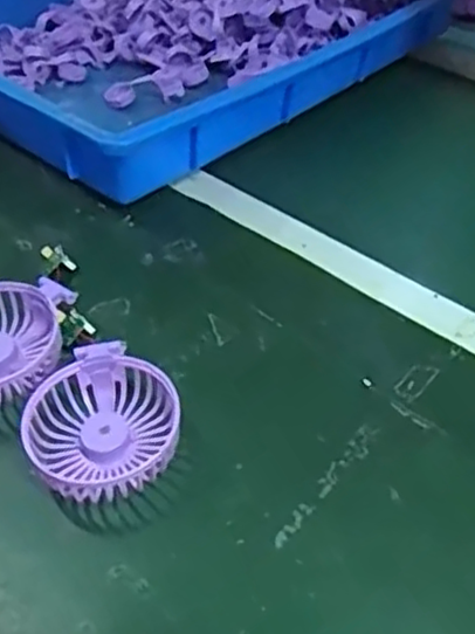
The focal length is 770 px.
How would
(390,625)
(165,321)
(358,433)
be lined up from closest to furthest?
(390,625)
(358,433)
(165,321)

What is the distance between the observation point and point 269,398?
0.500 metres

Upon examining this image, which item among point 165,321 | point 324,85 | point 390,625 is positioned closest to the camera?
point 390,625

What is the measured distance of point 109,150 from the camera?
1.925 feet

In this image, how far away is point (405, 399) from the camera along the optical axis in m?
0.497

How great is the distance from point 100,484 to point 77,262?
20.5 centimetres

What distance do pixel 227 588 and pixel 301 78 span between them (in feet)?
1.480

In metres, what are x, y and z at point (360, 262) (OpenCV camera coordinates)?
(0.097, -0.043, 0.595)

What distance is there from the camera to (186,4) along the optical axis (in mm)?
778

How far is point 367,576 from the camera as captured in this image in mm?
416

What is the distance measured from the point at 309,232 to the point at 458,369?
176 millimetres

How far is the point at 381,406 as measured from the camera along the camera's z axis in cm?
49.4

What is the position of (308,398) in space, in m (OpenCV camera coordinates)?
(0.046, 0.052, 0.499)

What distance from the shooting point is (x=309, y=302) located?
1.849 ft

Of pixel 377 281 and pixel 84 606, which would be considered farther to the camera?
pixel 377 281

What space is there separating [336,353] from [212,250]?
14.0 cm

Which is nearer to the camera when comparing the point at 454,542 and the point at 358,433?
the point at 454,542

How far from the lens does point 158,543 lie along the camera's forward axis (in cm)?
43.8

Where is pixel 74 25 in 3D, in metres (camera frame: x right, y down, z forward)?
(-0.175, -0.314, 0.808)

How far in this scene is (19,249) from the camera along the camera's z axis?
0.599 meters

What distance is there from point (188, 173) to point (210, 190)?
0.078 feet

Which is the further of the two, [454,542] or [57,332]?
[57,332]

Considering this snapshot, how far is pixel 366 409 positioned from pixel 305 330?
3.12 inches
